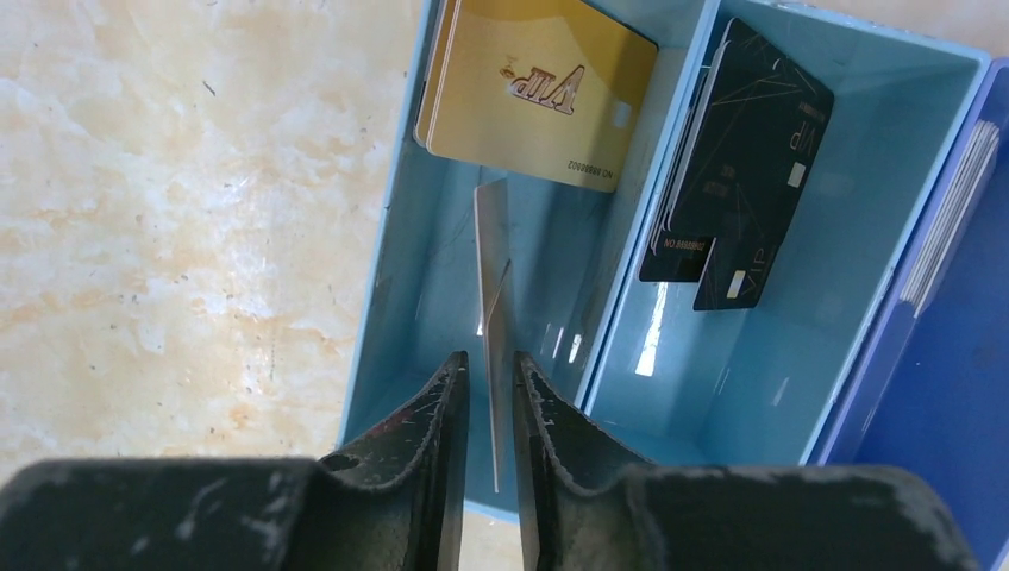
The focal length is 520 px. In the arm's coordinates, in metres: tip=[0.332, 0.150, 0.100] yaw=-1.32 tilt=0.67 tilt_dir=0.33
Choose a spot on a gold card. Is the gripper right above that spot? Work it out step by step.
Gold card: pixel (544, 76)
Going straight down, the gripper lands at: (505, 299)
Error right in the image ≈ 0.015 m
Error up in the image ≈ 0.082 m
Image right, in the arm's axes = (cos(yaw), sin(yaw)) = (cos(-1.32), sin(-1.32)) = (0.248, -0.969)
Image up, in the arm's axes = (-sin(yaw), cos(yaw)) = (0.969, 0.248)
Move = error right × image right + error up × image up = 0.015 × (0.248, -0.969) + 0.082 × (0.969, 0.248) = (0.083, 0.006) m
New position = tip + move = (0.332, 0.150) + (0.083, 0.006) = (0.415, 0.156) m
Distance to move = √(0.083² + 0.006²) = 0.083 m
Lined up (within 0.02 m)? 0.083 ≥ 0.02, so no
